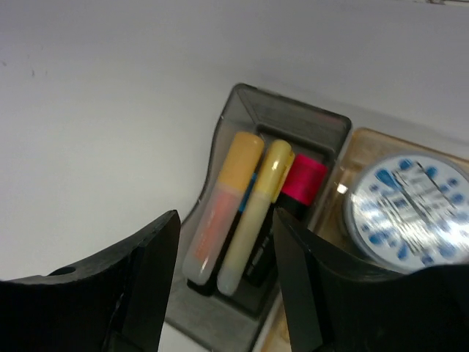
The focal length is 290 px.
The approach depth from the fingertips to the orange-capped highlighter seen at (246, 147) is about 7 cm.
